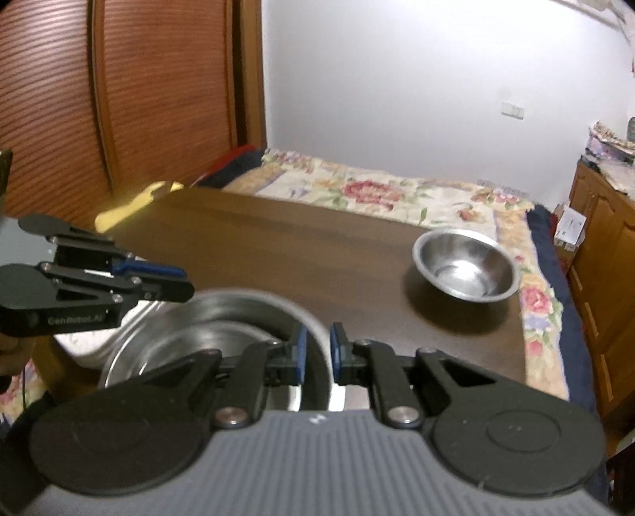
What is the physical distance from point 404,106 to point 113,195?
6.105 ft

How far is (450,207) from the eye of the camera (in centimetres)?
111.8

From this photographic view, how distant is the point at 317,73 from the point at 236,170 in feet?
4.085

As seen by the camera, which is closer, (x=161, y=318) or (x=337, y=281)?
(x=161, y=318)

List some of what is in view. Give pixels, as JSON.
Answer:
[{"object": "basin", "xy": [191, 341]}]

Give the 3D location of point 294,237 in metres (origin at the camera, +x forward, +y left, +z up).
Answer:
(0.415, 0.036, 0.035)

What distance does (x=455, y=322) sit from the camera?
279mm

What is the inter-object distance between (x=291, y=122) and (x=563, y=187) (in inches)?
86.99

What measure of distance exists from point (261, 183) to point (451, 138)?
55.11 inches

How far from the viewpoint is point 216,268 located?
0.359m

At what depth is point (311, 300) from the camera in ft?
1.026

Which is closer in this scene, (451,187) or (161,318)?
(161,318)

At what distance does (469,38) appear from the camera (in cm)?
132.1

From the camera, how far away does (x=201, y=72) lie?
101.4 cm

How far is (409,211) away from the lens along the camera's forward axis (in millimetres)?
1079

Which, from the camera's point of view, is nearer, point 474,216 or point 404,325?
point 404,325

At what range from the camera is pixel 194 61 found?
0.956 metres

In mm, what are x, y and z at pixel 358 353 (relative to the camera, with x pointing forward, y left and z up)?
(99, -13, -32)
